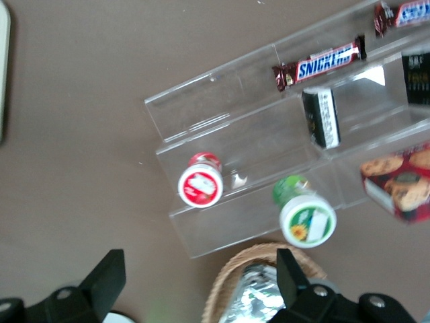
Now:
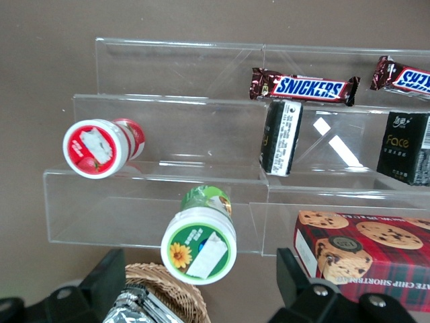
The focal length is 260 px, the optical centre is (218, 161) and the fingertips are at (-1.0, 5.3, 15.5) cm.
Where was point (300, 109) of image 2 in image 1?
[331, 93]
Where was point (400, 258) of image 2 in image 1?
out of view
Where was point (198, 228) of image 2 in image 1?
[303, 211]
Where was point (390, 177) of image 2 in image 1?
[422, 105]
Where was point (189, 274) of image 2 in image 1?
[308, 241]
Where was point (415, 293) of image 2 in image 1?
out of view
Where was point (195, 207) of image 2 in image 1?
[292, 198]
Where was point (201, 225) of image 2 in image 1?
[304, 209]
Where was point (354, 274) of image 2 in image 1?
[421, 198]
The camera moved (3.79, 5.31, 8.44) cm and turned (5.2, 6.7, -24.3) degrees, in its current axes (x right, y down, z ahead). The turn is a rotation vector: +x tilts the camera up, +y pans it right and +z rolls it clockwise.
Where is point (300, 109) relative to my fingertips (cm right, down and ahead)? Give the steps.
In image 1: (331, 93)
Lens distortion: small
Corrected for the turn = (331, 93) rotated by (-5.2, -6.7, 24.3) degrees = (308, 163)
Shift in y = 163 - 109 = 54 px
Pixels from centre = 163 - 161 = 2 px
Depth = (focal length × move down - pixels from centre × move ahead) / shift = (260 × 5.31 - 2 × 8.44) / 54 = (1380.6 - 16.88) / 54 = 1363.72 / 54 = 25.3 cm
Right of the camera = (x - centre x) × depth / focal length = (300 - 218) × 25.3 / 260 = 8.0 cm
Down from the camera = (y - centre y) × depth / focal length = (109 - 161) × 25.3 / 260 = -5.1 cm
From the fingertips = (right, down, depth) - fingertips = (8.0, -5.1, 25.3) - (-1.0, 5.3, 15.5) = (9.0, -10.4, 9.8) cm
Between the fingers? no
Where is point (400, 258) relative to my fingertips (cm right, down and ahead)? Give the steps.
In image 1: out of view, so can't triangulate
Depth ≈ 18.6 cm
Right of the camera ≈ 13.2 cm
Down from the camera ≈ 7.0 cm
From the fingertips = (right, down, depth) - fingertips = (13.2, 7.0, 18.6) - (-1.0, 5.3, 15.5) = (14.2, 1.7, 3.1) cm
Between the fingers? no
